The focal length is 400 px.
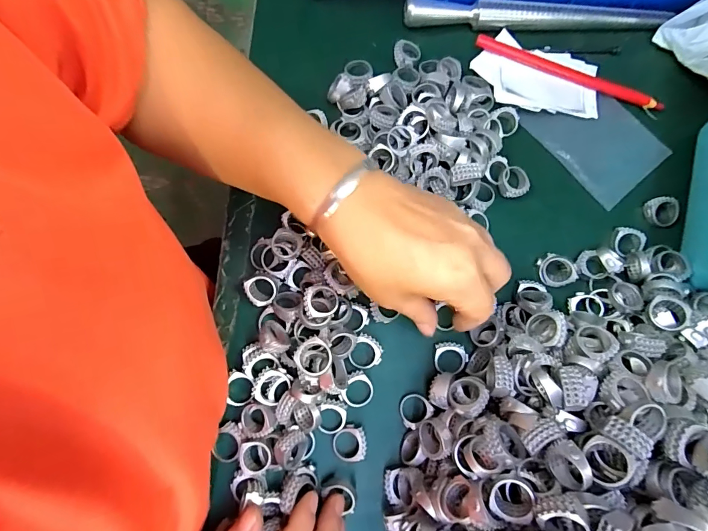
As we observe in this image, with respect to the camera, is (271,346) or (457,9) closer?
(271,346)

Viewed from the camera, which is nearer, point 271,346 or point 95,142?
point 95,142

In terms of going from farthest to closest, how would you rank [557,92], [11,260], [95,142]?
[557,92] → [95,142] → [11,260]

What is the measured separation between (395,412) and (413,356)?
1.66 inches

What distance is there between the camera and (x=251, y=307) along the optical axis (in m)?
0.301

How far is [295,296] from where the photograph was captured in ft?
0.980

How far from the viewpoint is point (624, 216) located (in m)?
0.321

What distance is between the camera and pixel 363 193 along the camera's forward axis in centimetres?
20.5

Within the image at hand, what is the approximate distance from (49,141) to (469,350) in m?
0.271

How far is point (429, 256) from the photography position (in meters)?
0.207

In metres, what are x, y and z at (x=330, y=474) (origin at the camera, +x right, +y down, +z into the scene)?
(-0.017, 0.147, 0.280)

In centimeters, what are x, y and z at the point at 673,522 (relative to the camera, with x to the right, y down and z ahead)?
(14.9, 12.0, 18.6)

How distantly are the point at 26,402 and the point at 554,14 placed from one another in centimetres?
43.3

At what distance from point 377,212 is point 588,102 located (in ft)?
0.827

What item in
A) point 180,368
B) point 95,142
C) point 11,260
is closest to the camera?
point 11,260

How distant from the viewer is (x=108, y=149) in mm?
175

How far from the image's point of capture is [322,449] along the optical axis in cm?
28.1

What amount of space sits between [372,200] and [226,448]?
201 mm

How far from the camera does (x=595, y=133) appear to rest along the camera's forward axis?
334 mm

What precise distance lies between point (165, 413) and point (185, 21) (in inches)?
8.30

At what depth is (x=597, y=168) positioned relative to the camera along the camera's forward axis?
1.081 feet

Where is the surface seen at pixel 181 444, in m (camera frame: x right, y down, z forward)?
(-0.092, 0.096, 0.214)

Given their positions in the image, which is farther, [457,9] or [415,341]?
[457,9]
